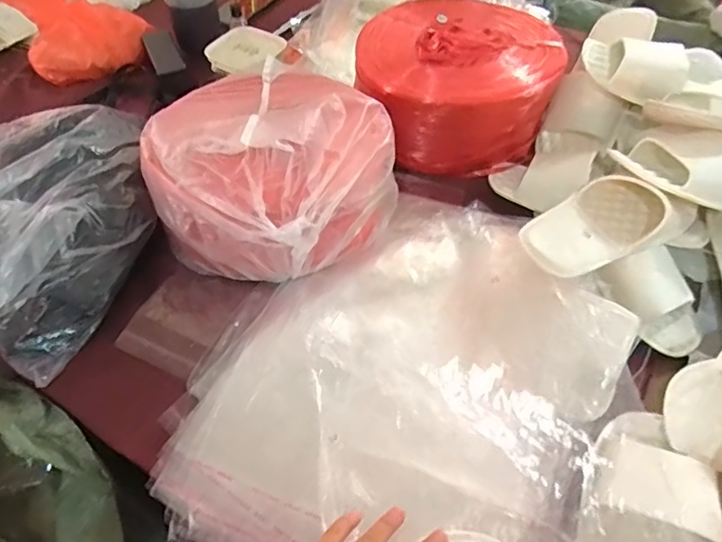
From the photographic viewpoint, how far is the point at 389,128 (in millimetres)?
606

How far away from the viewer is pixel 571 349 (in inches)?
20.54

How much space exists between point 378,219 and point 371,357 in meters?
0.18

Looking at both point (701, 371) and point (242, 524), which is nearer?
point (242, 524)

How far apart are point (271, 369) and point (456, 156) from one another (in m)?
0.40

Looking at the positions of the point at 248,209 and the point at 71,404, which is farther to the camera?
the point at 71,404

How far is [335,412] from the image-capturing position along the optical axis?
0.50 meters

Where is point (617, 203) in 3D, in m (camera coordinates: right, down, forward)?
(0.288, -0.076, 0.613)

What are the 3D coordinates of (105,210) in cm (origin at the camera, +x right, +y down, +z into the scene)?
(-27.4, -6.5, 53.2)

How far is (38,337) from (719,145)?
76.3 cm

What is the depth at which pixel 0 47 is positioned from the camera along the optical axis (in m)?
0.86

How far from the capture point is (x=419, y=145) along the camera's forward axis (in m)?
0.73

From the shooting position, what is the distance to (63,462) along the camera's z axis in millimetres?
516

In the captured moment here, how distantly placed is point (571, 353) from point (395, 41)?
0.45 metres

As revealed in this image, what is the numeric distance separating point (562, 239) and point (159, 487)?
18.60 inches

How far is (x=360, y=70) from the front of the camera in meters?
0.70

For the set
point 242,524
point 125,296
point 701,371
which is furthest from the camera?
point 125,296

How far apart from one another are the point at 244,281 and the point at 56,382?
0.23m

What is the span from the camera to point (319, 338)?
53.2 centimetres

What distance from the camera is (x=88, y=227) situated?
51.7 centimetres

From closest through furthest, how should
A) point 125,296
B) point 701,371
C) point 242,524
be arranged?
1. point 242,524
2. point 701,371
3. point 125,296

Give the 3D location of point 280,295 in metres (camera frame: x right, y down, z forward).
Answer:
(-0.095, 0.028, 0.595)
